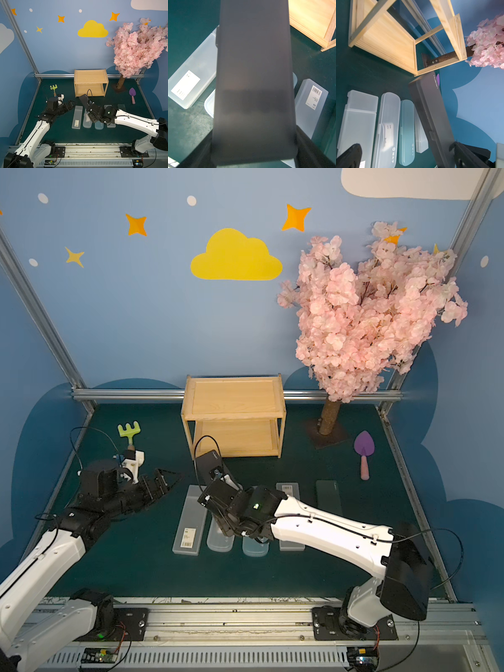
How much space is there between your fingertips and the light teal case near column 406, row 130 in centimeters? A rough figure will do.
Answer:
26 cm
